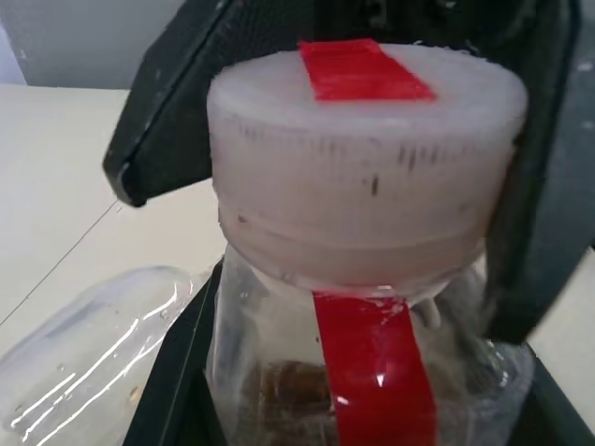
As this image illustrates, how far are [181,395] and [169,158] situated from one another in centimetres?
3.8

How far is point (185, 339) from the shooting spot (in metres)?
0.066

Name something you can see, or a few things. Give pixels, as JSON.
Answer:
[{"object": "wine glass", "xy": [81, 345]}]

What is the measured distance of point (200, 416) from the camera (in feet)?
0.198

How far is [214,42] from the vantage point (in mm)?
56

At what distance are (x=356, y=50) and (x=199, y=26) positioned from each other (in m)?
0.025

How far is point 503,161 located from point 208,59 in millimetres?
46

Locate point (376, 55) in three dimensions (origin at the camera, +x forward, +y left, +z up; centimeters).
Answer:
(5.9, -1.3, 2.7)

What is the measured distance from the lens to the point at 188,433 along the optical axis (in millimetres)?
56

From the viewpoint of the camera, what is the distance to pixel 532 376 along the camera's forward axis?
6.2cm

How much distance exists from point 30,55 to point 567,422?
3.007 ft

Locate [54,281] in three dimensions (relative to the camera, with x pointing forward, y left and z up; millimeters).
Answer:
(266, 179, -44)

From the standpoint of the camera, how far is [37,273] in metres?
0.274

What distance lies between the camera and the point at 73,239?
0.997 ft

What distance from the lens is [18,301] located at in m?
0.252
